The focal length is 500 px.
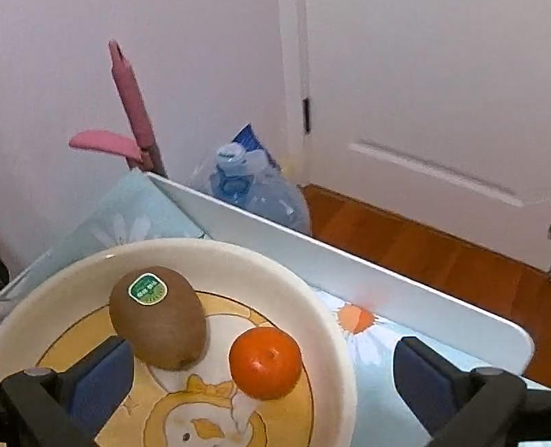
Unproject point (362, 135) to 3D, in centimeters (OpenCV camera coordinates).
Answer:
(23.5, -23.6, 134.1)

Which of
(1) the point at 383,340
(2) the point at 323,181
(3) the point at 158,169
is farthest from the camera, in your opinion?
(2) the point at 323,181

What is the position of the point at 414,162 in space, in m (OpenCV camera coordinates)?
(0.367, -0.160, 1.303)

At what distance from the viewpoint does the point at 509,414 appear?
75mm

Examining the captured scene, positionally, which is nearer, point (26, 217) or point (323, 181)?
point (26, 217)

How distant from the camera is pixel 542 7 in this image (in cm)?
85.4

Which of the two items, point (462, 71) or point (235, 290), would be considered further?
point (462, 71)

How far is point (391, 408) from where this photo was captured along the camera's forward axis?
252mm

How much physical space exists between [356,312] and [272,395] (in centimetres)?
7.7

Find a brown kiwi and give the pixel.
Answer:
(158, 318)

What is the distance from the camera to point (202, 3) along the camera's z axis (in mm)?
989

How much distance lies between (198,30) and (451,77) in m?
0.573

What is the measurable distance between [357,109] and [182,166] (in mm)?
486

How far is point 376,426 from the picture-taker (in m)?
0.246

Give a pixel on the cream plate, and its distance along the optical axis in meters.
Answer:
[332,351], 0.245 meters

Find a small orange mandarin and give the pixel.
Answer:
(265, 362)

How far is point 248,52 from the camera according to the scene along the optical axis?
3.899ft

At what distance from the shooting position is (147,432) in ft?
0.802

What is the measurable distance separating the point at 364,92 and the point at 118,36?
2.135ft

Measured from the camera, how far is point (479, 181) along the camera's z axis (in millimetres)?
1214
